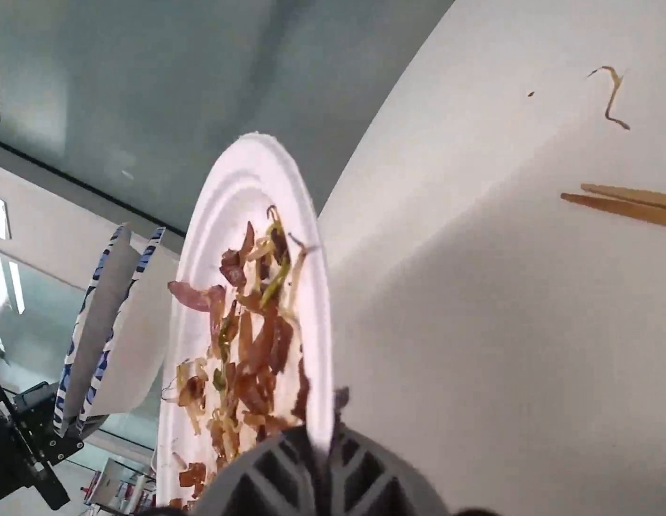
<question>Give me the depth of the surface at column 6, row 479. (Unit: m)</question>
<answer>about 0.311 meters</answer>
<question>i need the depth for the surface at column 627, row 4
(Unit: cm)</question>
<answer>about 26.0 centimeters</answer>
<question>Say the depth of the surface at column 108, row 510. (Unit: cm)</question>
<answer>about 411.5 centimeters</answer>
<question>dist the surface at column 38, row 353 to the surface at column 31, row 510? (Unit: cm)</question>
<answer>about 338.3 centimeters</answer>
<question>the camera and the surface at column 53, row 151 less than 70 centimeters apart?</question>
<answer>no</answer>
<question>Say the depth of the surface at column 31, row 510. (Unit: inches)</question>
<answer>about 181.1 inches</answer>
